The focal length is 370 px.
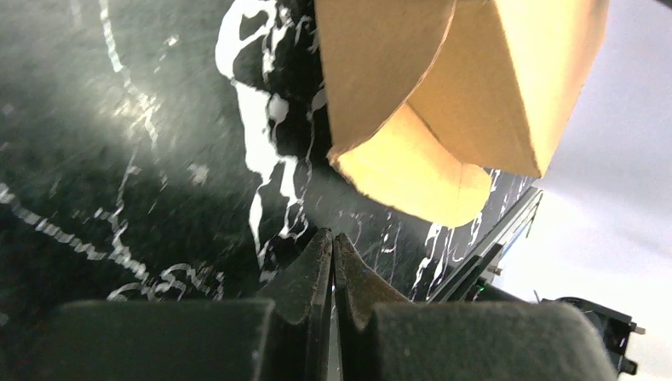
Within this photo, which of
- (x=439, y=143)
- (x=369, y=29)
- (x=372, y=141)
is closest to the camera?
(x=369, y=29)

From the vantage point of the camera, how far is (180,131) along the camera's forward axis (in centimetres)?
8.8

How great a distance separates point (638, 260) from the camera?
21.42 inches

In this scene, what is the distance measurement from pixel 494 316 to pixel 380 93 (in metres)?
0.06

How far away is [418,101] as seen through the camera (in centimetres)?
15.0

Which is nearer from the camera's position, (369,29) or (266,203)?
(369,29)

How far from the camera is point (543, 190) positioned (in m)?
0.60

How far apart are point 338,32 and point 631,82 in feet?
1.83

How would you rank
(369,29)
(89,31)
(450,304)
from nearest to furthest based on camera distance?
(450,304)
(89,31)
(369,29)

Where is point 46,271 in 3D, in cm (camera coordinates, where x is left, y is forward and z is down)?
(6.0, 7.5, 1.7)

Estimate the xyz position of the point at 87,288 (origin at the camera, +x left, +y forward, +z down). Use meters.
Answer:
(0.057, 0.083, 0.022)

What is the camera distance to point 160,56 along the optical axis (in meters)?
0.08

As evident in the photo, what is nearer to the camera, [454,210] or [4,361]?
[4,361]

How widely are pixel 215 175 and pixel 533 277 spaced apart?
0.71m

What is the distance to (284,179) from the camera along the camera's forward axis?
121mm

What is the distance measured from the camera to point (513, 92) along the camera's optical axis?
0.382 ft

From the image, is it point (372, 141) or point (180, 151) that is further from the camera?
point (372, 141)

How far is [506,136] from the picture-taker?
6.27 inches

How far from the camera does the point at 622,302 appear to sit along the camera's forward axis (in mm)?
576

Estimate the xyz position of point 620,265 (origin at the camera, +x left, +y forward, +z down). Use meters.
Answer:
(-0.443, 0.563, 0.117)

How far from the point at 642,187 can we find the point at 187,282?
627mm

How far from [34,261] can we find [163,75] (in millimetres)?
46

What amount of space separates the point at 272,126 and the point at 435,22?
0.05 m
